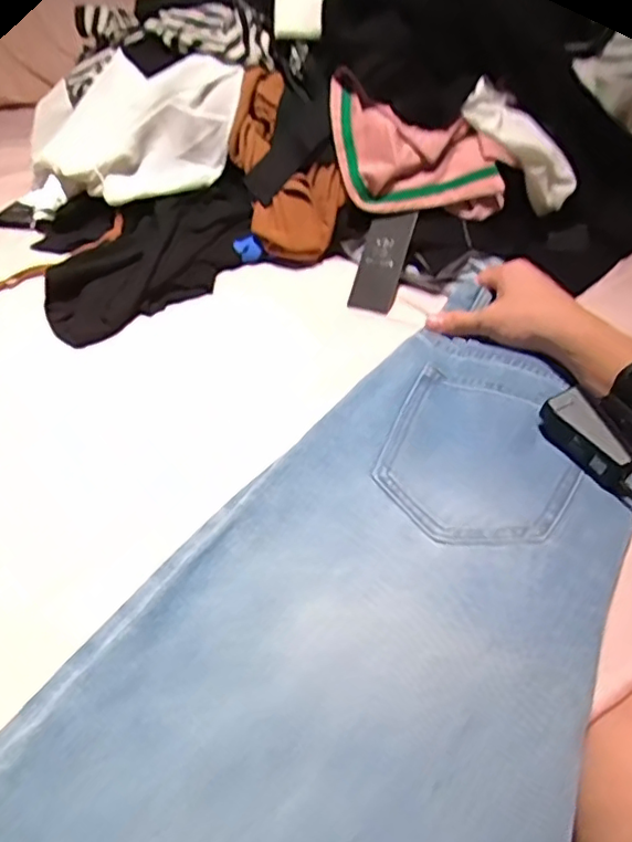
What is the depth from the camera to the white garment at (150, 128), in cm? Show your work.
Opposite edges: (32, 128), (232, 128)
Real size across the view ≈ 22.9 cm
Apparent size = 232 − 32 = 200 px
Focal length ≈ 660 px
Depth = focal length × real size ÷ apparent size = 660 × 22.9 ÷ 200 = 75.6 cm
